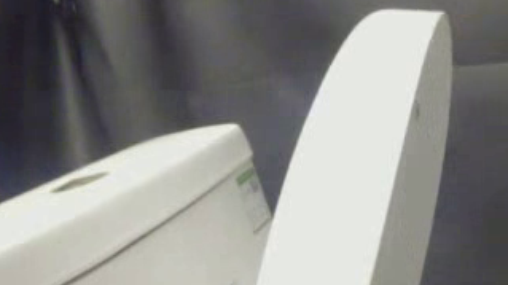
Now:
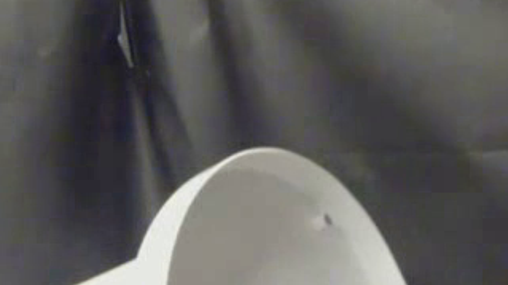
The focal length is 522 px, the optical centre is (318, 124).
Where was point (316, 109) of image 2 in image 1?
[239, 31]
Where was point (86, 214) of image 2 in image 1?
[5, 146]
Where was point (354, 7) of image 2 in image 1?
out of view
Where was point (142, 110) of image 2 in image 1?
[66, 43]
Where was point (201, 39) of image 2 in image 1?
out of view
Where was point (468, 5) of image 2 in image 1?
out of view
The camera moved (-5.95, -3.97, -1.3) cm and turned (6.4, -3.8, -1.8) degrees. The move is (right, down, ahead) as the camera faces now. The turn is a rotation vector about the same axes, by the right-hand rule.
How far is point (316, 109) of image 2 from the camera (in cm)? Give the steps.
In image 1: (239, 31)
Lens distortion: too large to triangulate
Depth ≈ 81.0 cm
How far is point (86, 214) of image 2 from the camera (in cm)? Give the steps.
In image 1: (5, 146)
Lens distortion: too large to triangulate
Depth ≈ 63.3 cm
